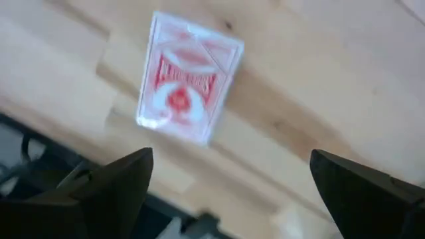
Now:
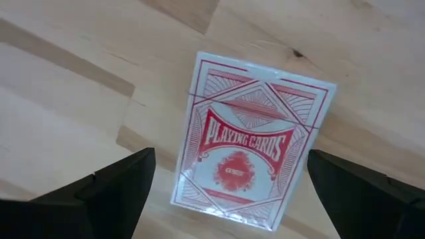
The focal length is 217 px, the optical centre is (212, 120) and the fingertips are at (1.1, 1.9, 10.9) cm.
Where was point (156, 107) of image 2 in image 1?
[125, 47]
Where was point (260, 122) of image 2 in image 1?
[195, 66]
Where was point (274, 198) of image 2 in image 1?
[204, 119]
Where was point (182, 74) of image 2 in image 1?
[145, 25]
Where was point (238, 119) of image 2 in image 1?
[180, 63]
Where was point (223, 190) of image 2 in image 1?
[171, 113]
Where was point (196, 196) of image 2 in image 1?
[153, 117]
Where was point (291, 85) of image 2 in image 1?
[214, 41]
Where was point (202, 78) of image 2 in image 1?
[157, 30]
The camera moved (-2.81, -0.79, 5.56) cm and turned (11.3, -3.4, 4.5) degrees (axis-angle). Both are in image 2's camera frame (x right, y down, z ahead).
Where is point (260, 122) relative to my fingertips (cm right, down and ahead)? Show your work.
Same point in image 1: (195, 66)
Lens distortion: small
Corrected for the turn = (195, 66) rotated by (-11.3, 3.4, -4.5) degrees = (206, 111)
Shift in x = 206 - 260 = -54 px
Pixels from centre = 206 - 212 = -6 px
Depth = (focal length * move right - pixels from centre * move ahead) / shift = (217 * (-2.81) - (-6) * 5.56) / (-54) = (-609.77 - (-33.36)) / (-54) = -576.41 / (-54) = 10.7 cm
Right of the camera = (x - centre x) * depth / focal length = (260 - 212) * 10.7 / 217 = 2.4 cm
Down from the camera = (y - centre y) * depth / focal length = (122 - 120) * 10.7 / 217 = 0.1 cm
From the fingertips = (right, down, depth) - fingertips = (2.4, 0.1, 10.7) - (1.1, 1.9, 10.9) = (1.3, -1.8, -0.2) cm
Would closing now pinch that exact spot? maybe
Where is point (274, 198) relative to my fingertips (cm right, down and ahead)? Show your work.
Same point in image 1: (204, 119)
Lens distortion: small
Corrected for the turn = (204, 119) rotated by (-11.3, 3.4, -4.5) degrees = (219, 162)
Shift in x = 219 - 274 = -55 px
Pixels from centre = 219 - 212 = 7 px
Depth = (focal length * move right - pixels from centre * move ahead) / shift = (217 * (-2.81) - 7 * 5.56) / (-55) = (-609.77 - 38.92) / (-55) = -648.69 / (-55) = 11.8 cm
Right of the camera = (x - centre x) * depth / focal length = (274 - 212) * 11.8 / 217 = 3.4 cm
Down from the camera = (y - centre y) * depth / focal length = (198 - 120) * 11.8 / 217 = 4.2 cm
From the fingertips = (right, down, depth) - fingertips = (3.4, 4.2, 11.8) - (1.1, 1.9, 10.9) = (2.3, 2.3, 0.9) cm
Would closing now pinch that exact spot? no
